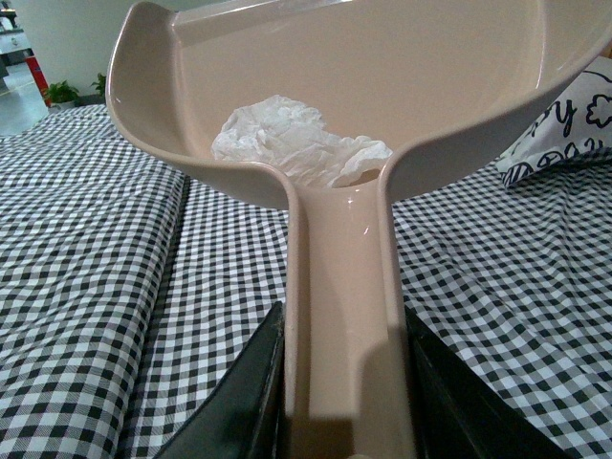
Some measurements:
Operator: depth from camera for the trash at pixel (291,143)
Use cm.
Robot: 17.1
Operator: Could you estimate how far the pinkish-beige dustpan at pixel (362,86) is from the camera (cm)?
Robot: 19.7
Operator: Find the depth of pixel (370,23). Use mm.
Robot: 206
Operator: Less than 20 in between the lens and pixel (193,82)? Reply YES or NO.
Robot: YES
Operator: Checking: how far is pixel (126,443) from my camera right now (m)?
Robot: 0.360
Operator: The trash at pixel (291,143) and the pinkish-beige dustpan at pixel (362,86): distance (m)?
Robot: 0.057
